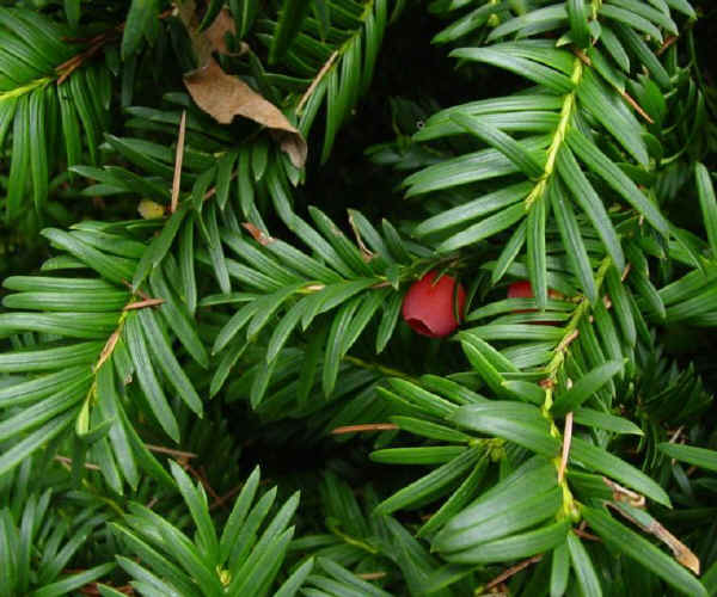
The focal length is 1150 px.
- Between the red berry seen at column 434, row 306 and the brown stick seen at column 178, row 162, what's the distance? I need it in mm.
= 51
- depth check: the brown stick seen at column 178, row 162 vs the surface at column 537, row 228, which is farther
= brown stick seen at column 178, row 162
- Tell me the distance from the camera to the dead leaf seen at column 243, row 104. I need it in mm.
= 199
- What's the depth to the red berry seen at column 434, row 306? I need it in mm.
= 195
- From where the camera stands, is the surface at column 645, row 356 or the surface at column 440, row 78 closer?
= surface at column 645, row 356
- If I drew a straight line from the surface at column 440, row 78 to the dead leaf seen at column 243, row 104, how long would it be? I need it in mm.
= 67
